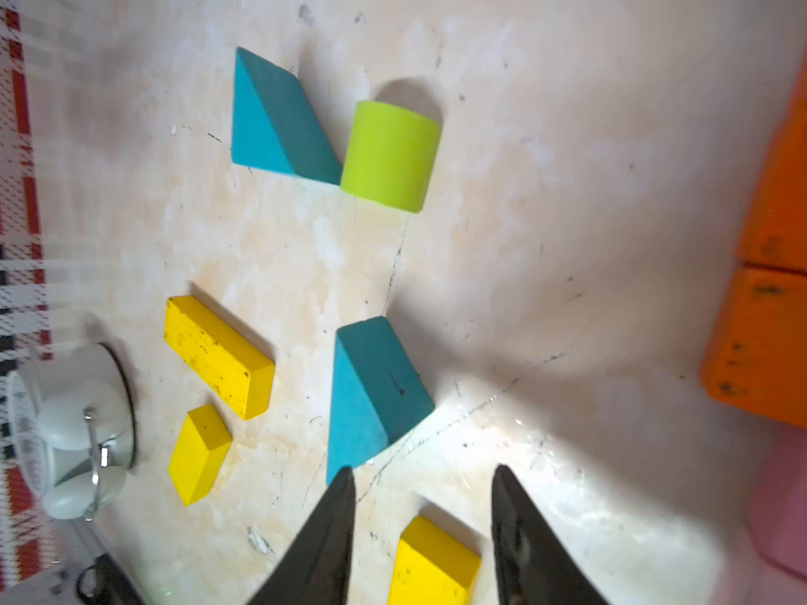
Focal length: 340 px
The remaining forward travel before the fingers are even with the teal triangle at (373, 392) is 0.025 metres.
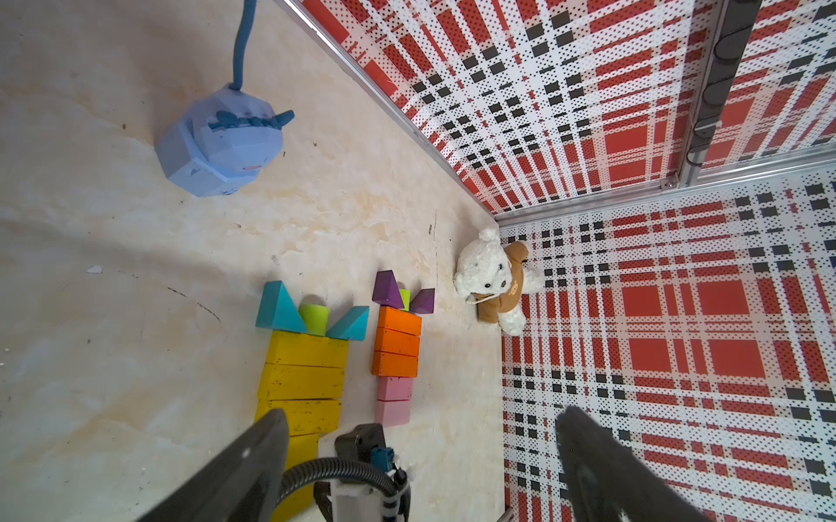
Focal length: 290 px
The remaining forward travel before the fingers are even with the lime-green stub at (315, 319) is 0.199 metres.
